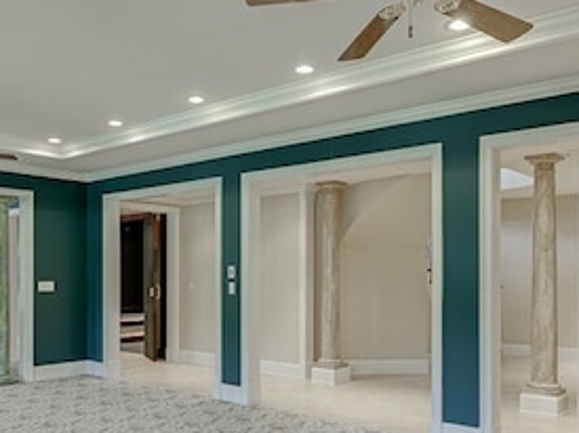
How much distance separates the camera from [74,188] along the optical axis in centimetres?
820

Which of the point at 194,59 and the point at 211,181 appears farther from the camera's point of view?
the point at 211,181

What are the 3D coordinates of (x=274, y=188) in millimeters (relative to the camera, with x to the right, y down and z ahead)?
(-214, -337, 8440)

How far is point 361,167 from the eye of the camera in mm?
5773

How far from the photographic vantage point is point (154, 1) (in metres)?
3.49

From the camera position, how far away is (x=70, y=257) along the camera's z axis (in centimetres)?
809

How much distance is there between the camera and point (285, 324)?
27.9ft

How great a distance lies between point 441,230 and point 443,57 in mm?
1401

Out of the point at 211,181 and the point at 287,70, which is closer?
the point at 287,70

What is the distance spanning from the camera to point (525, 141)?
4734 millimetres

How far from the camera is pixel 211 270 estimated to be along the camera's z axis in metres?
9.58

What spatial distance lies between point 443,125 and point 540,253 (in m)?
1.96

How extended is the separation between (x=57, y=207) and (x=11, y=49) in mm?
4135

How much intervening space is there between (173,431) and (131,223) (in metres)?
8.09

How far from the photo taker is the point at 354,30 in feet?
12.8

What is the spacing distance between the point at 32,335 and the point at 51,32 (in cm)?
475

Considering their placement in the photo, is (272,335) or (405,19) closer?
(405,19)

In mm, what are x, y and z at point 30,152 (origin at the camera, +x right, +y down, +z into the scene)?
(-2823, -677, 6974)

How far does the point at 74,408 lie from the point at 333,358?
328cm

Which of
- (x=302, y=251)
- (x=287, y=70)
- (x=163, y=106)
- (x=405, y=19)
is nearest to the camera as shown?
(x=405, y=19)

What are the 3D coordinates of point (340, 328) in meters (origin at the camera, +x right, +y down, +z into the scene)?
(0.61, 1.43, 8.08)

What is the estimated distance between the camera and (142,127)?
20.7 feet

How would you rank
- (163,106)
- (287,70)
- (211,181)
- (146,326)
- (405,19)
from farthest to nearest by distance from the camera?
(146,326) → (211,181) → (163,106) → (287,70) → (405,19)
